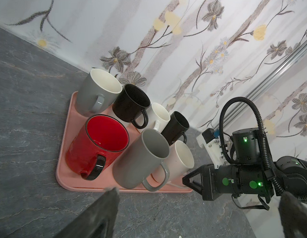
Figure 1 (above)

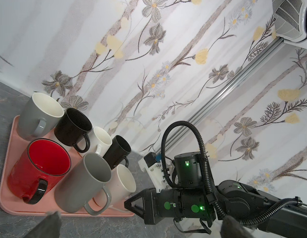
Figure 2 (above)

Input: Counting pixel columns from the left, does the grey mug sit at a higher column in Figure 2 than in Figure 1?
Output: no
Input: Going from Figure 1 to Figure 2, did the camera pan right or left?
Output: right
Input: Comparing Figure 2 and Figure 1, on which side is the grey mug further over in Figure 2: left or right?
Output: left
